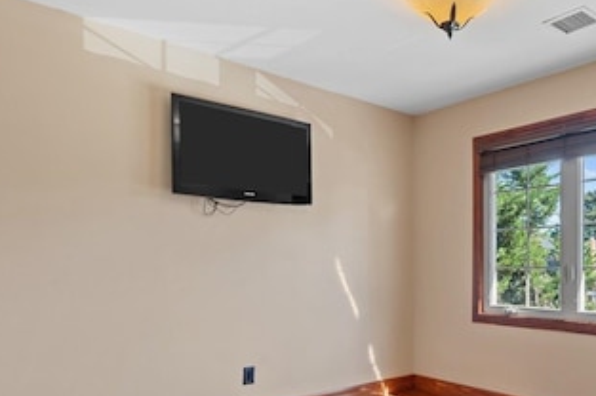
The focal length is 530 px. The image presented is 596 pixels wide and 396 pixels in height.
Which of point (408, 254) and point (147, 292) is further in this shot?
point (408, 254)

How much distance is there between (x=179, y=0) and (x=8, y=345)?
1.94 meters

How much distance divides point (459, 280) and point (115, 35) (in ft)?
9.37

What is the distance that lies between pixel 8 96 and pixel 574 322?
348 cm

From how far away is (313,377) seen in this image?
12.8 ft

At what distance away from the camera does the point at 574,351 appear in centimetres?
315

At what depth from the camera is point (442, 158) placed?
4.44m

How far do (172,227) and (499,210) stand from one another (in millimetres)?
2360

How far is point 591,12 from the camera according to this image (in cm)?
271

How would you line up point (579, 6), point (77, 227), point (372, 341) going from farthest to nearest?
point (372, 341)
point (77, 227)
point (579, 6)

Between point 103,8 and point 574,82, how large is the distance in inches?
112

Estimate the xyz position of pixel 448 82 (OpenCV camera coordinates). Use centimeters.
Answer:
(112, -84, 392)

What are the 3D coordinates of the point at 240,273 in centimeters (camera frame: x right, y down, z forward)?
(-36, 52, 371)

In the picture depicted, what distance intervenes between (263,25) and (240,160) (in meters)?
0.86

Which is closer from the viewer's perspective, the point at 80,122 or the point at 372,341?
the point at 80,122

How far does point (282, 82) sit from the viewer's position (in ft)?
13.4

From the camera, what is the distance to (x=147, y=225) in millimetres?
3434

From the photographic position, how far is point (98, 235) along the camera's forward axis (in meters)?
3.28

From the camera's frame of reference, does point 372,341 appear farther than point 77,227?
Yes

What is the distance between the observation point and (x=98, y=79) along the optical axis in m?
3.40

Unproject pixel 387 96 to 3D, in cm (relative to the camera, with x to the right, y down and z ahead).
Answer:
(74, -80, 432)

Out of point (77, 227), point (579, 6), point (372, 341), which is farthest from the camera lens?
point (372, 341)

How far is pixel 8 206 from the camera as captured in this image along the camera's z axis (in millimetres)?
3069
